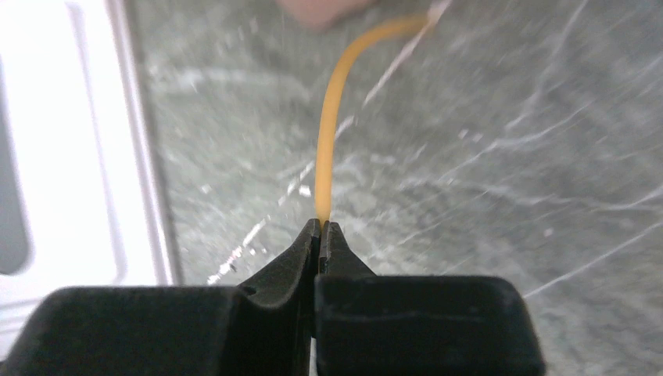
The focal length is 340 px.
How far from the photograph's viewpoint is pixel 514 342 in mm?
30

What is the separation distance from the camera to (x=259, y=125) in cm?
25.2

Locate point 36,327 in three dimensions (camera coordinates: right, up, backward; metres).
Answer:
(-0.028, -0.013, -0.032)

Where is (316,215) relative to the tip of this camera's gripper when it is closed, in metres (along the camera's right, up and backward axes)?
(-0.010, -0.002, -0.096)

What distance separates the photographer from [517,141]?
242 millimetres

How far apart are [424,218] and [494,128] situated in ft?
0.27

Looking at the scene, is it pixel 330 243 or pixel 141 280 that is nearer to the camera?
pixel 330 243

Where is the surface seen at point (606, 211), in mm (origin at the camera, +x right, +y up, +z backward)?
(192, -18, -240)

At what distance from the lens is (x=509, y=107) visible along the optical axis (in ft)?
0.80

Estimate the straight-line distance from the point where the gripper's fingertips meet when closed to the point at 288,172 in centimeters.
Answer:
11.0

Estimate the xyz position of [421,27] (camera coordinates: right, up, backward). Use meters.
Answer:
(0.061, 0.115, -0.245)

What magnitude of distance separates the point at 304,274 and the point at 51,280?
10.21 inches

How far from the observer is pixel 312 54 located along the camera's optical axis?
249 millimetres

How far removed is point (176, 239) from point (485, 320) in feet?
0.87

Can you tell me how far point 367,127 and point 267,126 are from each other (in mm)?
74

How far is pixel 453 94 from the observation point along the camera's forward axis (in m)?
0.24

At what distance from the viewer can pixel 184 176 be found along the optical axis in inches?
10.05

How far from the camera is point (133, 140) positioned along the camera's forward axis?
24.5cm

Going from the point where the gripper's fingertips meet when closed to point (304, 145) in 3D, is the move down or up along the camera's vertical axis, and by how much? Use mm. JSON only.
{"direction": "up", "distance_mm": 49}

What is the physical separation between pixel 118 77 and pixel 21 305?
182 mm

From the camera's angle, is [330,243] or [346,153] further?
[346,153]

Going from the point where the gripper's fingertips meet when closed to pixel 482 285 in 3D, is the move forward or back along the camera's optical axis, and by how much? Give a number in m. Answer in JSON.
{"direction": "back", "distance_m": 0.115}

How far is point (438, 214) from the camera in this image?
0.806 feet

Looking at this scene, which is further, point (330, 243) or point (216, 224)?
point (216, 224)

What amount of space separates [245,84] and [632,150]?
28.3 centimetres
